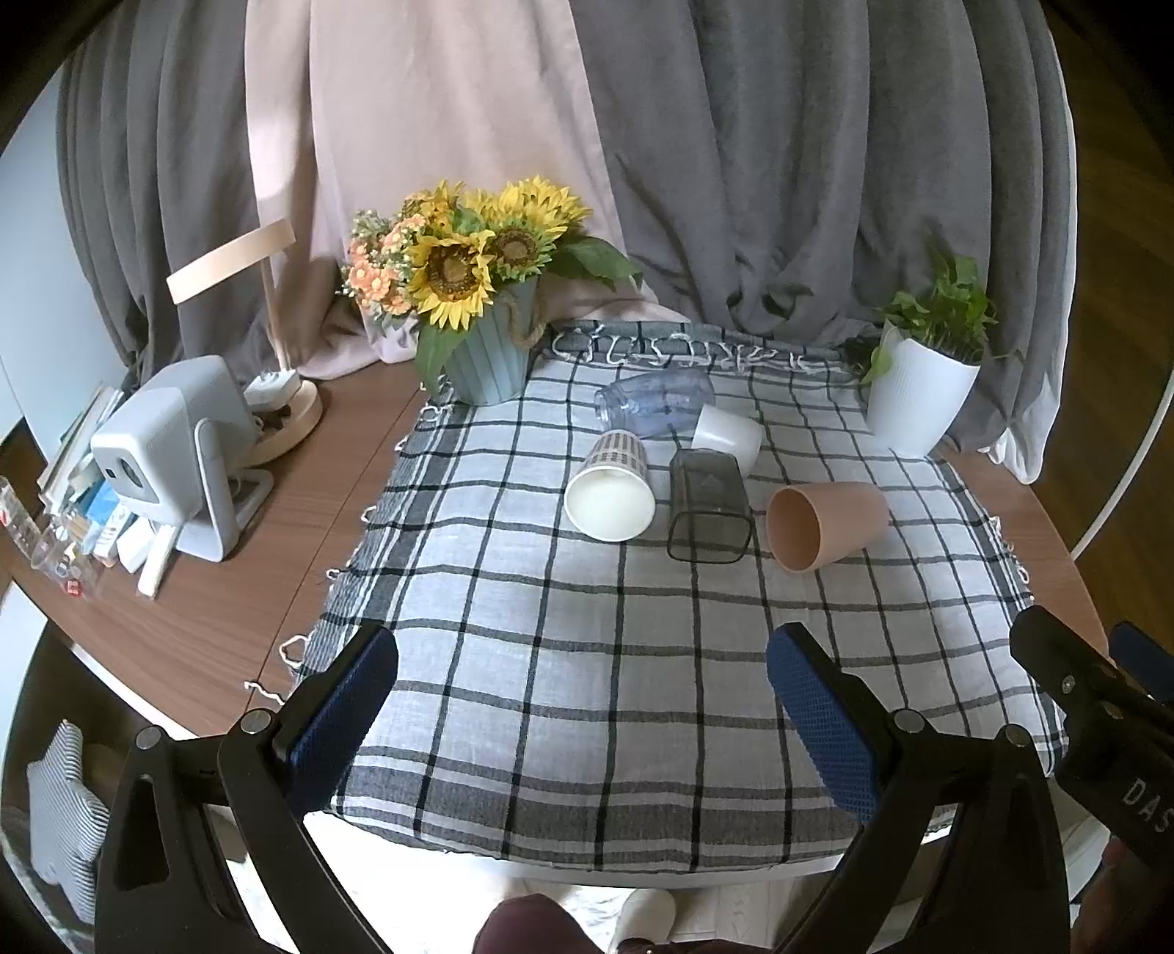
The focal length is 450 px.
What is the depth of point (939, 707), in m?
0.25
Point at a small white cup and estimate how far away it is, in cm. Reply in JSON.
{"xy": [609, 501], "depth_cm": 37.0}
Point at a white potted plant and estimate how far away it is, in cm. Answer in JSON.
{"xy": [927, 359], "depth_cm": 37.9}
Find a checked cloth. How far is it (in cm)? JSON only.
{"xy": [580, 707], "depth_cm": 28.7}
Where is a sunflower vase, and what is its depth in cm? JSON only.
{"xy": [486, 369], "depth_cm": 51.2}
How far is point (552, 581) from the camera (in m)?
0.36
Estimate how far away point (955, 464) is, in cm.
47.4
